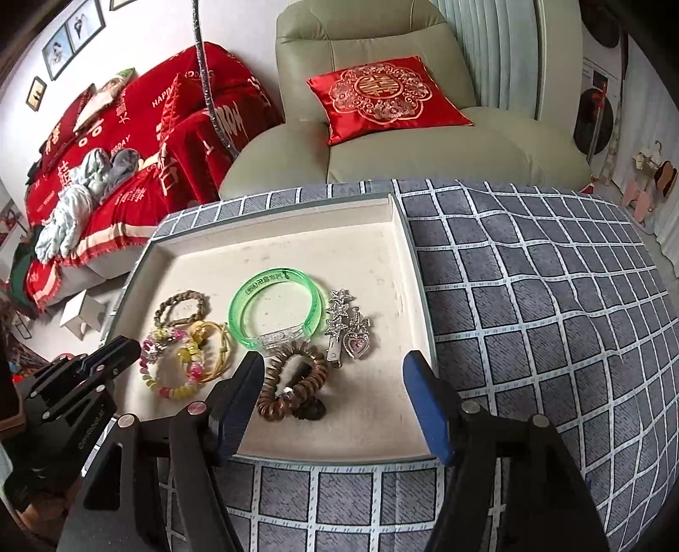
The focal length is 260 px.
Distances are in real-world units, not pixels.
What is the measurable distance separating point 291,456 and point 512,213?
30.7 cm

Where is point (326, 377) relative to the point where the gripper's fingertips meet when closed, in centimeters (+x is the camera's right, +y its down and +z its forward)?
(-0.5, 2.3, 4.3)

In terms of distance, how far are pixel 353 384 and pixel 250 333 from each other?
0.302ft

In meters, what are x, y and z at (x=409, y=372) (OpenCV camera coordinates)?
(0.034, 0.037, 0.109)

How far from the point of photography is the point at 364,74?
61.1 centimetres

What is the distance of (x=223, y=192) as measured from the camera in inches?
20.41

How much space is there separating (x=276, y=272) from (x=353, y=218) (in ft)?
0.30

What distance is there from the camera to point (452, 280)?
19.9cm

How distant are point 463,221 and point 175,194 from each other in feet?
2.57

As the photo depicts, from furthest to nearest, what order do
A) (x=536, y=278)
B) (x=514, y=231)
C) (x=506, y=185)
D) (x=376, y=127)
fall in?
1. (x=376, y=127)
2. (x=506, y=185)
3. (x=514, y=231)
4. (x=536, y=278)

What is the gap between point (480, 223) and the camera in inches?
9.02

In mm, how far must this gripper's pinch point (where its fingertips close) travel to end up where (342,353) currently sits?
52

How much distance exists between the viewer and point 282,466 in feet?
0.46

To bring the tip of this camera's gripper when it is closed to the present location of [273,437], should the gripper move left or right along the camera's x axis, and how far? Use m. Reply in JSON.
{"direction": "left", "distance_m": 0.041}

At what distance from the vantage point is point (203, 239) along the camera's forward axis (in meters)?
0.27

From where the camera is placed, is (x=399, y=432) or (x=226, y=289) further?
(x=226, y=289)

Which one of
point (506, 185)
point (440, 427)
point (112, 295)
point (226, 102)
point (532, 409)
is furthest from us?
point (112, 295)

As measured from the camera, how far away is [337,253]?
0.24m

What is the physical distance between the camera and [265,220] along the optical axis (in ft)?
0.83

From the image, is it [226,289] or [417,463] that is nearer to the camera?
[417,463]

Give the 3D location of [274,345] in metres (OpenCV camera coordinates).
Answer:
(-0.041, 0.039, 0.180)

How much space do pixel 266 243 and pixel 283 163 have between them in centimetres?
35.4

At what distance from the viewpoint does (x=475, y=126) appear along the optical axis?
0.54 m

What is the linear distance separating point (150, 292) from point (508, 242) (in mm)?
394

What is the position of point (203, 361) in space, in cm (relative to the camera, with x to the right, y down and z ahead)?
(-10.6, 5.8, 18.9)

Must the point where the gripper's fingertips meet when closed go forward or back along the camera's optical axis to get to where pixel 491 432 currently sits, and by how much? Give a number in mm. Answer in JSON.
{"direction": "back", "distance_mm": 70}

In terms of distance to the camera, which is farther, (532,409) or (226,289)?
(226,289)
